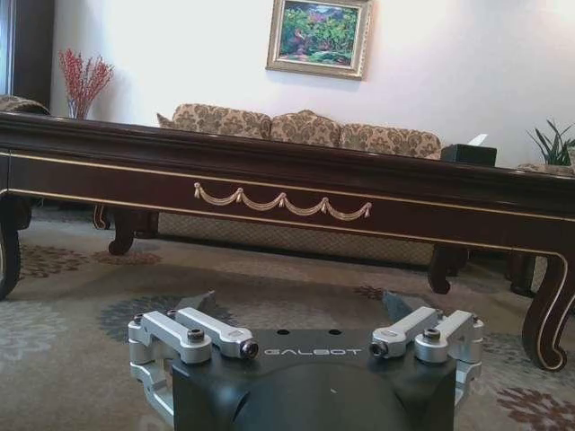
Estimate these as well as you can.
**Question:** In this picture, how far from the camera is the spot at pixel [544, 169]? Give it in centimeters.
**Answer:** I'd say 170.5cm.

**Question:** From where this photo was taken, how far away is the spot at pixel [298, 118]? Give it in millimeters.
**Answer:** The camera is 2680mm from the spot at pixel [298, 118].

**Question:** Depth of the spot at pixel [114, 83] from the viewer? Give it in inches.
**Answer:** Maybe 115.4in.

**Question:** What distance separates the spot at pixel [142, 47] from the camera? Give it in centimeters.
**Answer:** 289.6cm.

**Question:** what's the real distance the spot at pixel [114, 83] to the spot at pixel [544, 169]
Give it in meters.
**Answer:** The distance is about 3.091m.

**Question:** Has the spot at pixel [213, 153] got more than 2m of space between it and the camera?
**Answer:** No

